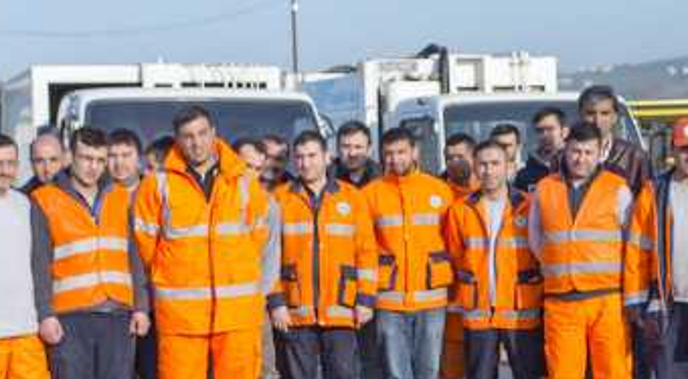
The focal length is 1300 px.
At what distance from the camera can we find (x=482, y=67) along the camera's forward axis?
13.2 m

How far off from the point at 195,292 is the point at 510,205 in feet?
6.44

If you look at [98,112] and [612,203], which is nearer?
[612,203]

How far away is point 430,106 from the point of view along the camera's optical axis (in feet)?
38.2

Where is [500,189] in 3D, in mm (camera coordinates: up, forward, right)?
(1, 7573, 921)

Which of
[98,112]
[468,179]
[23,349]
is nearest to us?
[23,349]

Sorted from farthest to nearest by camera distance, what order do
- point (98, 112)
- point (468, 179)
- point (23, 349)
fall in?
1. point (98, 112)
2. point (468, 179)
3. point (23, 349)

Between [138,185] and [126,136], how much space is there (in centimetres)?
32

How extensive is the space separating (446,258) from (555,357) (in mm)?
981

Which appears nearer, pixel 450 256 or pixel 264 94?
pixel 450 256

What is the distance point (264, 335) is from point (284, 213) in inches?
29.0

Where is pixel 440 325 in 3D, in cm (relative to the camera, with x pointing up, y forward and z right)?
(-80, 765, 57)

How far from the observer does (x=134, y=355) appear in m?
7.27

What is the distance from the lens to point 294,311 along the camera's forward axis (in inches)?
300

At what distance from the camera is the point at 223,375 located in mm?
6937

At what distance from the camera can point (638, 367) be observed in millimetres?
7274

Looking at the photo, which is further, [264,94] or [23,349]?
[264,94]

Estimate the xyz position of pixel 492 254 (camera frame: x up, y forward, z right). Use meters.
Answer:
(-0.37, 7.42, 0.86)

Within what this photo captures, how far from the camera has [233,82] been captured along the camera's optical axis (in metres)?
12.1

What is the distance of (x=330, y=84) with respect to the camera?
15339mm

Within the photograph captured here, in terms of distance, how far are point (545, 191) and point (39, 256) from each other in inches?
108

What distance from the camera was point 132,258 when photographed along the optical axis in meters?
6.97

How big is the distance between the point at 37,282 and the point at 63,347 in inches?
14.4
